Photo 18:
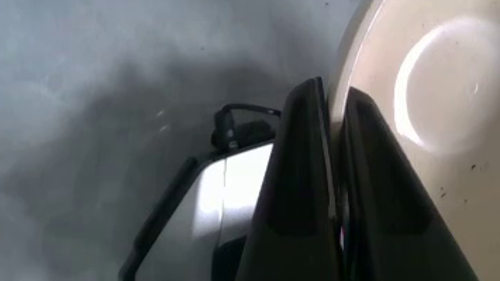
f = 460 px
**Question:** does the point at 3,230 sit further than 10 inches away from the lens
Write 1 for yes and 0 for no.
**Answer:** 1

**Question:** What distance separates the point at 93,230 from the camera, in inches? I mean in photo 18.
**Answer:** 28.4

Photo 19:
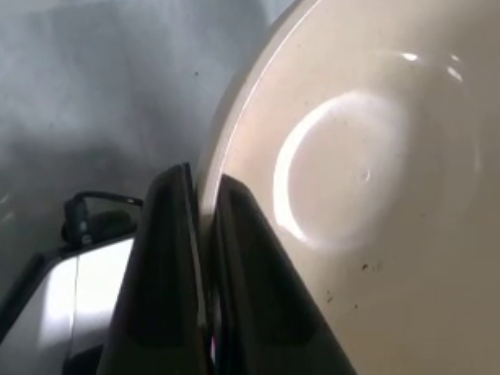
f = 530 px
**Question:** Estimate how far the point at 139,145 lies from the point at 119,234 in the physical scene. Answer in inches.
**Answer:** 10.4

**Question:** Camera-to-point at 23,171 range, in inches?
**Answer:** 26.6

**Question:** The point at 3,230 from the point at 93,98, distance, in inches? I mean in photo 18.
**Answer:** 8.8

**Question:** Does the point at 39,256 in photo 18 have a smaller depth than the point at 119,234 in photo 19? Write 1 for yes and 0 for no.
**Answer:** 0

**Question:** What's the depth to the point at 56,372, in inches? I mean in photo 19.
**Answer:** 19.4

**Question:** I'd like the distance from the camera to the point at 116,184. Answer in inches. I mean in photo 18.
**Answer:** 28.5

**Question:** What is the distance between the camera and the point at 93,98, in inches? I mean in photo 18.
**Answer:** 27.4

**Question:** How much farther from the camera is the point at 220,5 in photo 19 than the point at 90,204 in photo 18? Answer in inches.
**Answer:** 5.0

